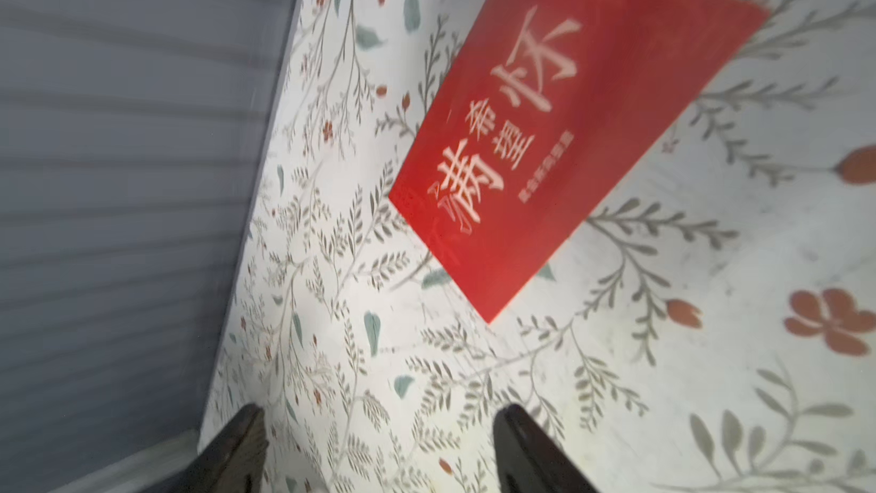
the red card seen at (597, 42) offset from gripper (L/R):
7.5 cm to the right
end effector approach distance the red card:
7.9 cm
Image vertical correction to aim the gripper at the red card:
up
